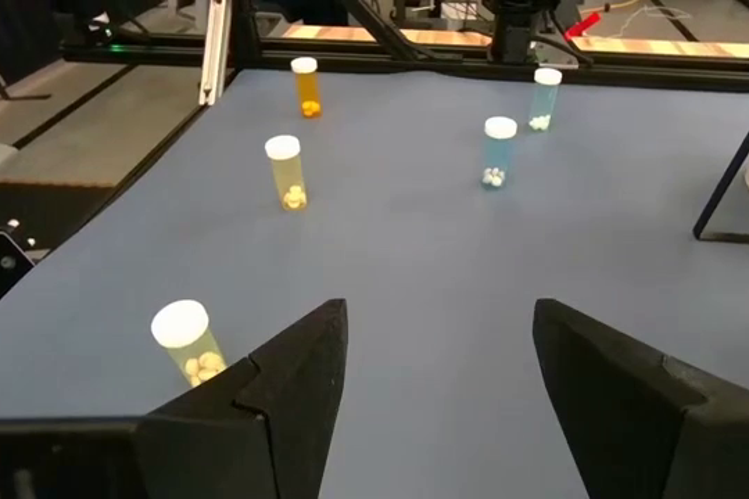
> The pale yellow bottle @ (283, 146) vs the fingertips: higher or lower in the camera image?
higher
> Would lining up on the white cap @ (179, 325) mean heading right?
no
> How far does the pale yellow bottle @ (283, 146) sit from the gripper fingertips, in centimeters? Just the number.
29.4
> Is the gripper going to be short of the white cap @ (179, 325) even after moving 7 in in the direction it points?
no
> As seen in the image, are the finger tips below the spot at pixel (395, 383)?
no
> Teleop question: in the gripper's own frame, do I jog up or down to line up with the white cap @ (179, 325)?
down
